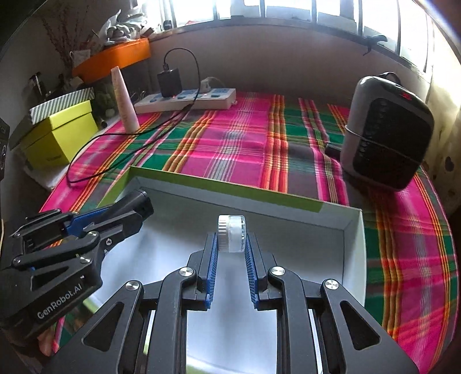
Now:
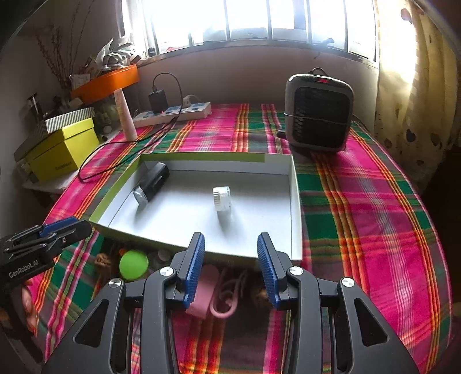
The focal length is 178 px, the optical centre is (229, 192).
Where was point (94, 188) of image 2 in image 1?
[78, 200]
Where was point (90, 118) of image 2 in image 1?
[87, 101]
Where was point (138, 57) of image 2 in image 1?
[151, 29]
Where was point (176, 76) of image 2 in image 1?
[195, 53]
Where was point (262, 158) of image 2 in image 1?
[315, 207]
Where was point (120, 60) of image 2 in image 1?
[126, 33]
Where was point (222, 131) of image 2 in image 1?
[250, 132]
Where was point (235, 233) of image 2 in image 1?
[260, 329]
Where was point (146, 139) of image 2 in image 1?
[149, 131]
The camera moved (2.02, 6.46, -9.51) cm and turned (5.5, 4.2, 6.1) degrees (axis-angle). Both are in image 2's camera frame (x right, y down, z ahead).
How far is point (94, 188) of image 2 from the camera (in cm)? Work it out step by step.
Match in image 1: (78, 200)
Lens distortion: too large to triangulate
Depth by eye ≈ 27.8 cm
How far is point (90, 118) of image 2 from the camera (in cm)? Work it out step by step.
Match in image 1: (87, 101)
Lens distortion: too large to triangulate
Depth by eye ≈ 39.2 cm
